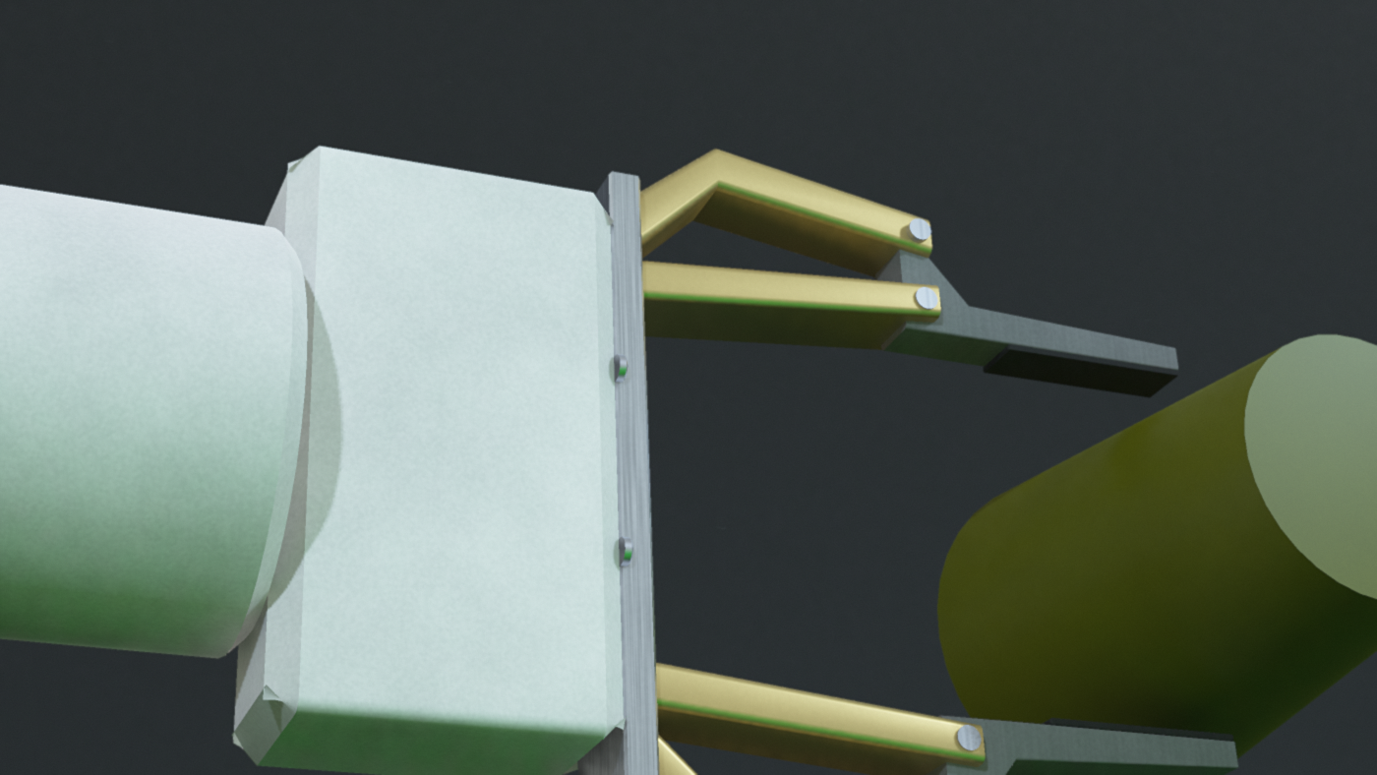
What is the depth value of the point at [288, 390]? 339 mm
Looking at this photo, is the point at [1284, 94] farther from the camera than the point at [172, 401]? yes
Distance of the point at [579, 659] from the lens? 359 mm
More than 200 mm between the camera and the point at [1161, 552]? yes
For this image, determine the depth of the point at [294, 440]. 341 mm
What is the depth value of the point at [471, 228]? 387 mm
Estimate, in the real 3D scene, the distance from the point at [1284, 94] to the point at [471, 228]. 1500 mm
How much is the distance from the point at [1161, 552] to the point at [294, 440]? 160 mm
